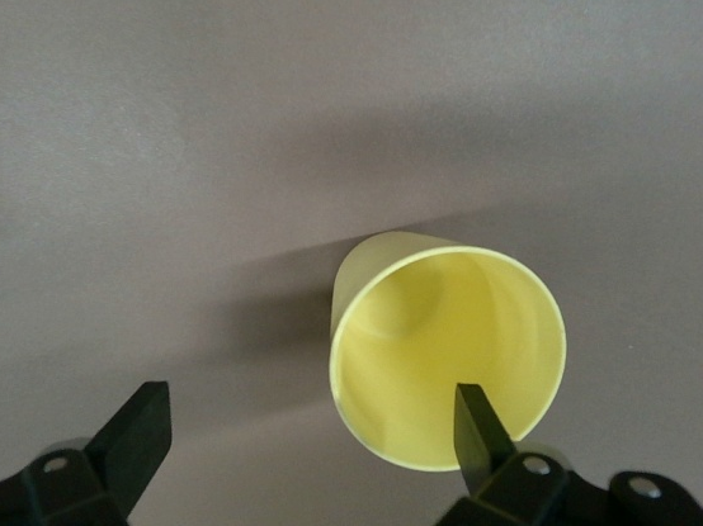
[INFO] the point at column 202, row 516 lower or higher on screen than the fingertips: lower
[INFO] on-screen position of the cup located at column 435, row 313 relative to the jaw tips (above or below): above
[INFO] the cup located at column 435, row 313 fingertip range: 8.8 cm
